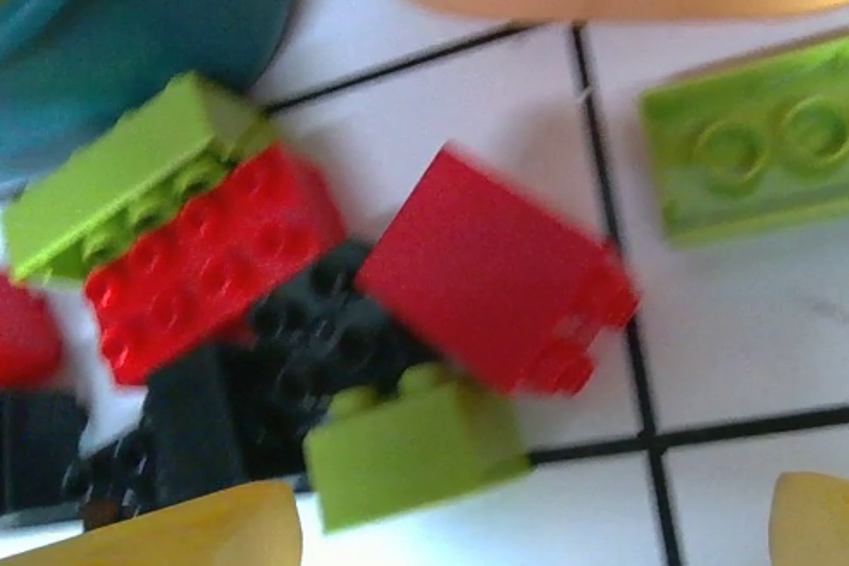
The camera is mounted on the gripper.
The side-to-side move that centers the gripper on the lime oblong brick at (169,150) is 80 millimeters left.
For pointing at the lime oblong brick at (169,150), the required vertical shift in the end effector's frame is up.
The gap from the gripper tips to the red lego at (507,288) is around 41 millimeters.
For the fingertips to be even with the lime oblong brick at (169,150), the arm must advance 79 millimeters.
